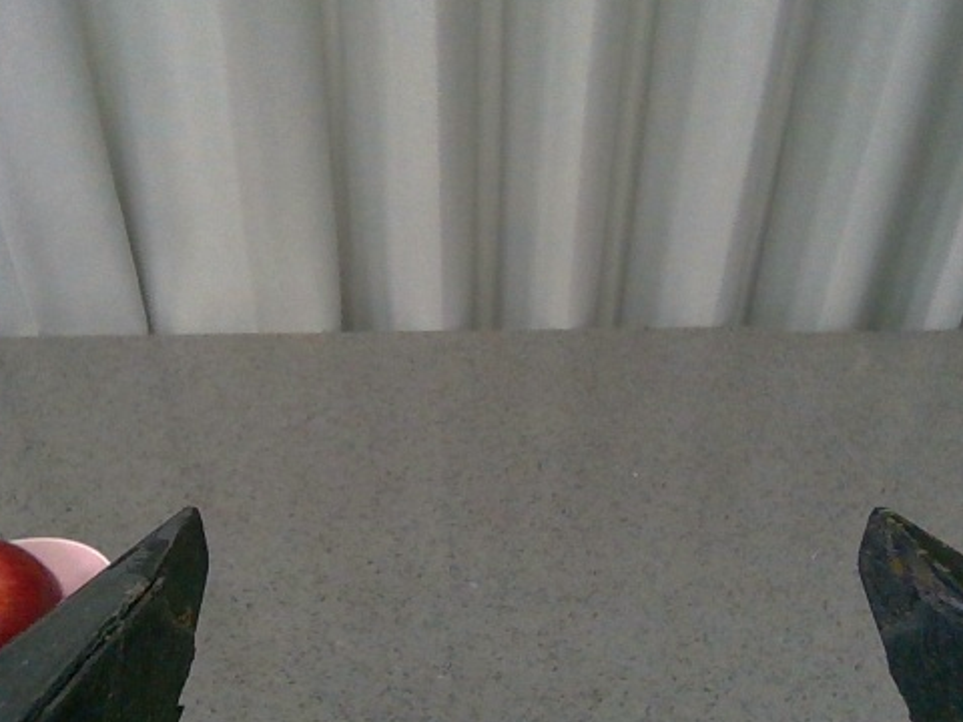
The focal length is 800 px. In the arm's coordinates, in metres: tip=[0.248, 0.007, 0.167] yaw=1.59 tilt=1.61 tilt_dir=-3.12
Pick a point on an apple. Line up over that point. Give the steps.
Apple: at (3, 590)
Where the gripper would land: below the image
Gap right in the image ~ -0.219 m
Gap up in the image ~ 0.191 m
Image right, in the arm's axes = (cos(yaw), sin(yaw)) = (cos(1.59), sin(1.59)) = (-0.019, 1.000)
Image up, in the arm's axes = (-sin(yaw), cos(yaw)) = (-1.000, -0.019)
Move = gap right * image right + gap up * image up = -0.219 * (-0.019, 1.000) + 0.191 * (-1.000, -0.019) = (-0.187, -0.223) m
Goal = tip + move = (0.248, 0.007) + (-0.187, -0.223) = (0.061, -0.216) m
Length of the move = sqrt((-0.187)**2 + (-0.223)**2) = 0.291 m
Lined up already (within 0.02 m)? 0.291 >= 0.02, so no
